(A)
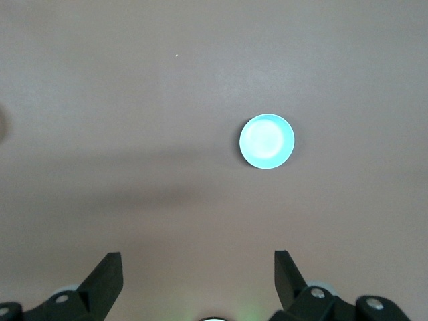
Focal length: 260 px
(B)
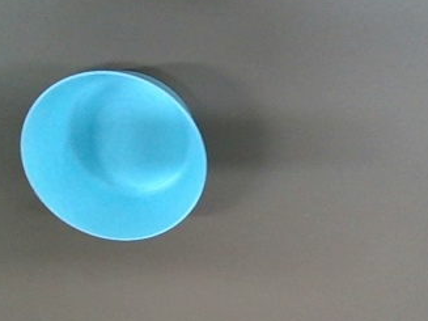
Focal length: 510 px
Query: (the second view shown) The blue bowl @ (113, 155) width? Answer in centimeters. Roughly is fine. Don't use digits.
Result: twelve centimetres
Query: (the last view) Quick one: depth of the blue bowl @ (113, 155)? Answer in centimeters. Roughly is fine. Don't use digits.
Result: thirty-seven centimetres
